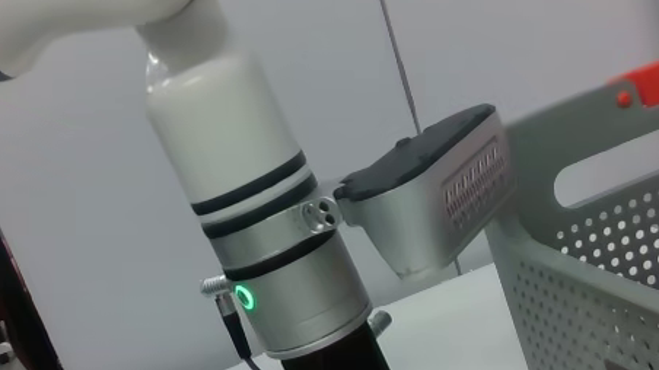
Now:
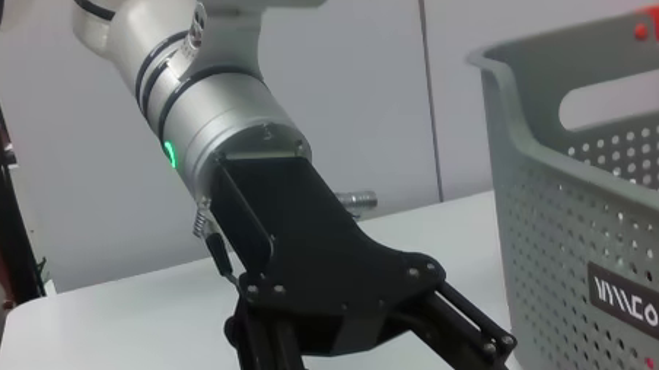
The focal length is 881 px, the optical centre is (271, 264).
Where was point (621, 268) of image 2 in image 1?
[639, 367]
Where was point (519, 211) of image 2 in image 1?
[528, 306]
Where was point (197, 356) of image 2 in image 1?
out of view
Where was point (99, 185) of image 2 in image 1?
[116, 309]
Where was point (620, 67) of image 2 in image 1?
[609, 138]
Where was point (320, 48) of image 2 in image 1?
[313, 144]
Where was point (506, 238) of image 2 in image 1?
[521, 330]
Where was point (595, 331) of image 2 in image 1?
out of view
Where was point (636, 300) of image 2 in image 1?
out of view
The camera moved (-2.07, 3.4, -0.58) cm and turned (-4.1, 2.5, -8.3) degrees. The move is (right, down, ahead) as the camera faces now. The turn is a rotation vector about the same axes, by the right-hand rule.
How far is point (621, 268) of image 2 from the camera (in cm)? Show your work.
In image 1: (639, 367)
Lens distortion: small
Corrected for the turn = (639, 367) rotated by (4.1, -2.5, 8.3) degrees = (578, 350)
Disparity in y = 350 - 268 = 82 px
Pixels from centre = 350 - 264 = 86 px
Depth = (focal length * move down - pixels from centre * move ahead) / disparity = (881 * 3.4 - 86 * (-0.58)) / 82 = (2995.4 - (-49.88)) / 82 = 3045.28 / 82 = 37.1 cm
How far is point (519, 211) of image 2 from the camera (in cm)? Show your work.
In image 1: (528, 306)
Lens distortion: small
Corrected for the turn = (528, 306) rotated by (4.1, -2.5, 8.3) degrees = (482, 276)
Disparity in y = 276 - 211 = 65 px
Pixels from centre = 276 - 264 = 12 px
Depth = (focal length * move down - pixels from centre * move ahead) / disparity = (881 * 3.4 - 12 * (-0.58)) / 65 = (2995.4 - (-6.96)) / 65 = 3002.36 / 65 = 46.2 cm
